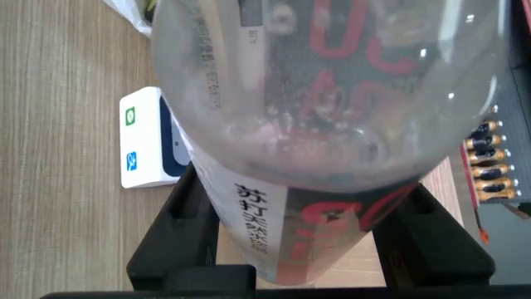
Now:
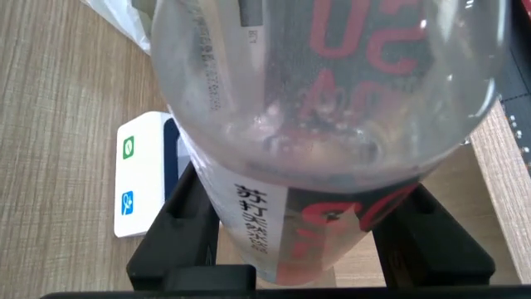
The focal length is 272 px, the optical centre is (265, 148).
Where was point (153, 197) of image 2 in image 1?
[153, 158]
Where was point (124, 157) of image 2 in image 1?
[127, 124]
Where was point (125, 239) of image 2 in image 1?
[131, 190]
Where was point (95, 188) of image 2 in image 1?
[104, 149]
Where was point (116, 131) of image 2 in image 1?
[118, 102]
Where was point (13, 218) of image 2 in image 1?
[44, 170]
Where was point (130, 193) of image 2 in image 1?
[134, 153]
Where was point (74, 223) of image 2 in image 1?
[89, 176]
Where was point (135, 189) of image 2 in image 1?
[138, 151]
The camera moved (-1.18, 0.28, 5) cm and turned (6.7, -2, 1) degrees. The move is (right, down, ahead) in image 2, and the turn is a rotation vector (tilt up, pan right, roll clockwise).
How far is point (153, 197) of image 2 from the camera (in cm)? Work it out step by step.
Same point in image 1: (153, 158)
Lens distortion: small
Corrected for the turn = (153, 158) rotated by (-6.7, 2, -1) degrees = (163, 192)
Shift in x = 163 − 153 = 10 px
Pixels from centre = 163 − 265 = -102 px
Depth = (focal length × move right − pixels from centre × move ahead) ÷ shift = (272 × (-1.18) − (-102) × 5) ÷ 10 = (-320.96 − (-510)) ÷ 10 = 189.04 ÷ 10 = 18.9 cm
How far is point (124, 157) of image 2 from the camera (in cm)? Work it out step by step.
Same point in image 1: (127, 124)
Lens distortion: small
Corrected for the turn = (127, 124) rotated by (-6.7, 2, -1) degrees = (139, 158)
Shift in x = 139 − 124 = 15 px
Pixels from centre = 139 − 265 = -126 px
Depth = (focal length × move right − pixels from centre × move ahead) ÷ shift = (272 × (-1.18) − (-126) × 5) ÷ 15 = (-320.96 − (-630)) ÷ 15 = 309.04 ÷ 15 = 20.6 cm
